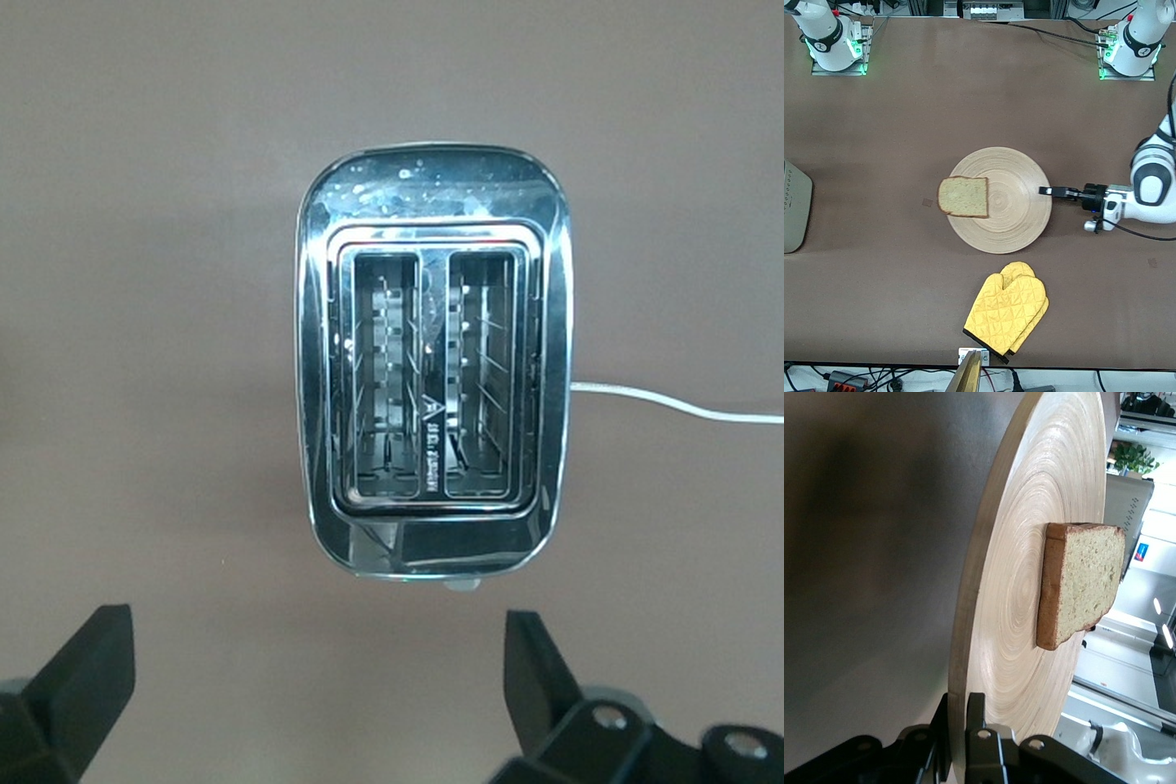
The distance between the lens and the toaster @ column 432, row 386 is 363 mm.
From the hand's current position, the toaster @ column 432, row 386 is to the right.
